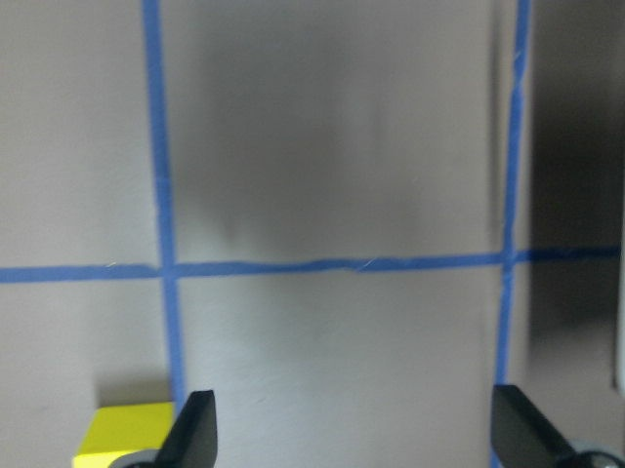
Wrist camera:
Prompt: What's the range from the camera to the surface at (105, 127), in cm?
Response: About 27.2 centimetres.

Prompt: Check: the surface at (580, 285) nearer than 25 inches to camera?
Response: Yes.

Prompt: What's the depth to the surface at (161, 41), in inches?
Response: About 10.6 inches.

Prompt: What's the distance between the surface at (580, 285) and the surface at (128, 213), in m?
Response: About 0.338 metres.

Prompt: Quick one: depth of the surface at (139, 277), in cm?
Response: About 29.1 centimetres.

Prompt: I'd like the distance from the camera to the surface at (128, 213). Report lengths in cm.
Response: About 28.3 centimetres.

